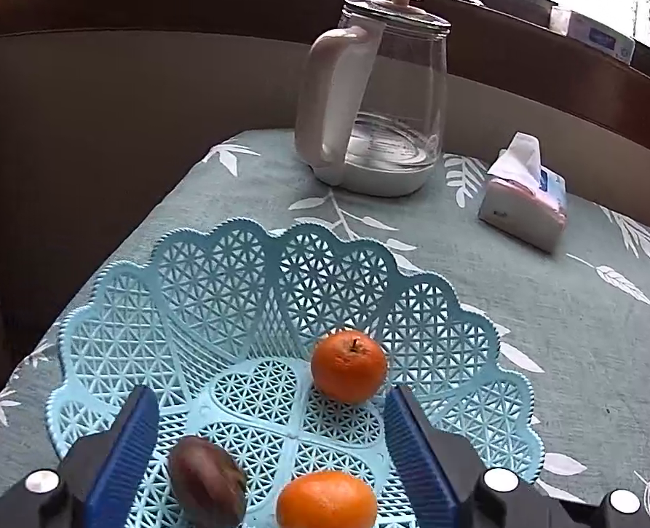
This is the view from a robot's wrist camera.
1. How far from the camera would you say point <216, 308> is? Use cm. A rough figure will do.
about 24 cm
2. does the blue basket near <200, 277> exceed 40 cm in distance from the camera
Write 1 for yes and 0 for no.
0
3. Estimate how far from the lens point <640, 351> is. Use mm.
about 324 mm
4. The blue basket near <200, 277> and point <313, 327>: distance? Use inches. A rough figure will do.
about 3 in
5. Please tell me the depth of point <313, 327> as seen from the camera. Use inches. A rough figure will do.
about 10 in
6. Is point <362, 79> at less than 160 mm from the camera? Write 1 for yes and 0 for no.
0
